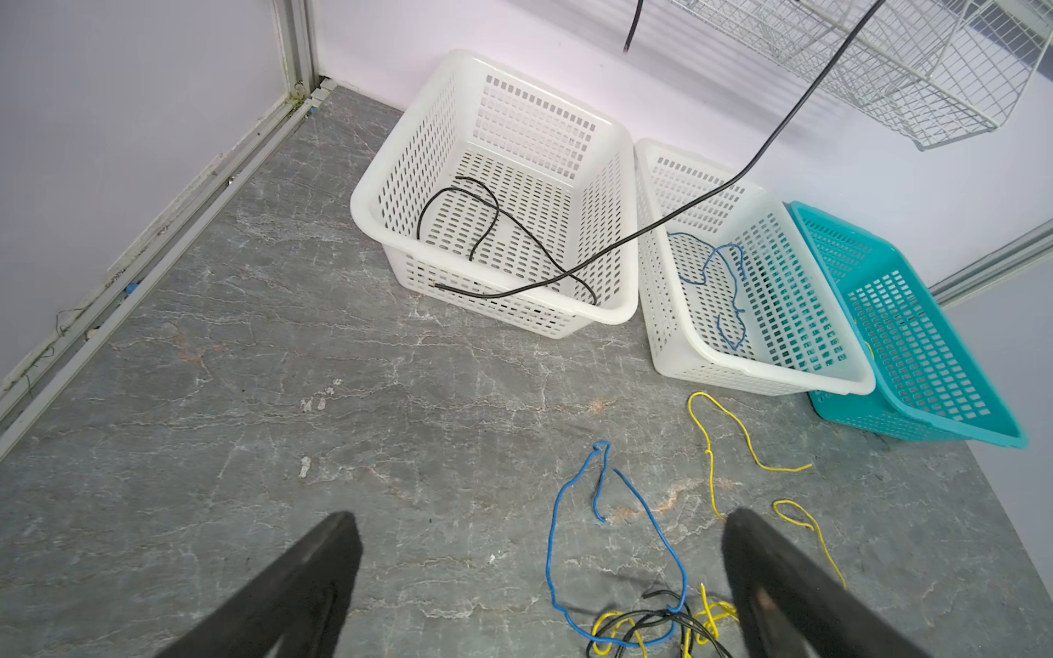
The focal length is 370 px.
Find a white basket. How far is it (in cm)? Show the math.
Position in the image: (513, 316)
Endpoints: (383, 143), (636, 260)
Size in the image = √((636 - 383)² + (260 - 143)²) = 279 px
Actual size ≈ 26.6 cm
Depth = focal length × actual size / size in the image = 370 × 26.6 / 279 = 35.3 cm
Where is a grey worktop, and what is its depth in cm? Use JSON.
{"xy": [286, 399], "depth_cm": 30.5}
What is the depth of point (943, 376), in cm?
55.7
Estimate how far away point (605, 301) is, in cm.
37.7
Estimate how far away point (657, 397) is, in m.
0.438
